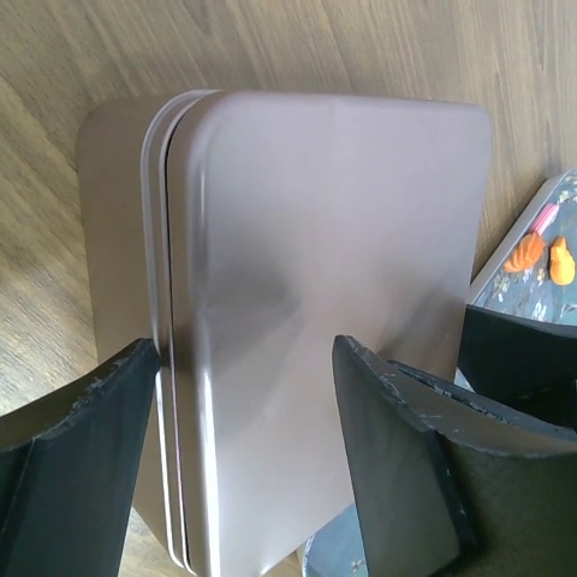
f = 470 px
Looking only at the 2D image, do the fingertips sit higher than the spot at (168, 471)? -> yes
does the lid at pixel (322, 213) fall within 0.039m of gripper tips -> no
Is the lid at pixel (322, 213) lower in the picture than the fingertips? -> no
